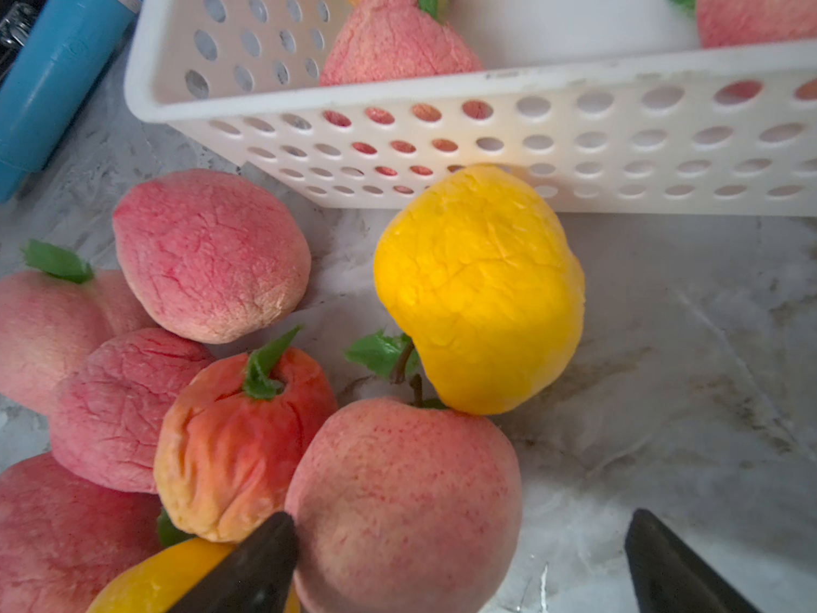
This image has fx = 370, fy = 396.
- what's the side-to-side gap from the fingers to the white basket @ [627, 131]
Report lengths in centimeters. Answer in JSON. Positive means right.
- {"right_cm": 4.0}
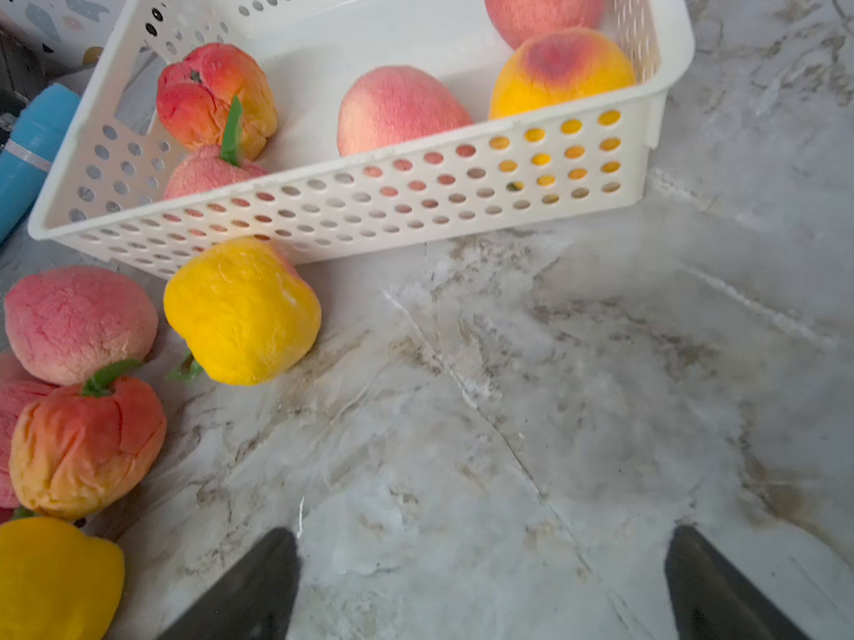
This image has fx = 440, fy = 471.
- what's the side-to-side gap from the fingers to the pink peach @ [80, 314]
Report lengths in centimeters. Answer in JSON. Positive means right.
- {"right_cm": -22.9}
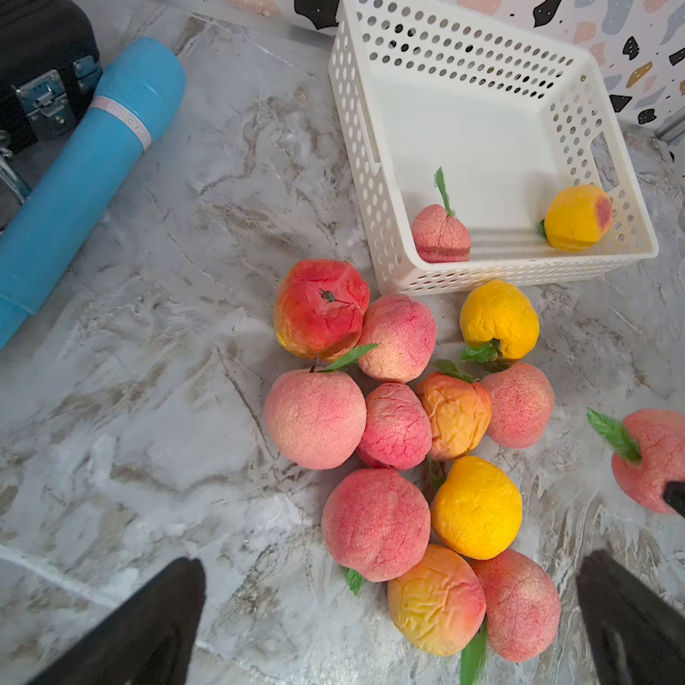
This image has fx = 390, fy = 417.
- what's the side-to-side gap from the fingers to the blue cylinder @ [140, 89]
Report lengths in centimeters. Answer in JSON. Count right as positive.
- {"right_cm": -17.1}
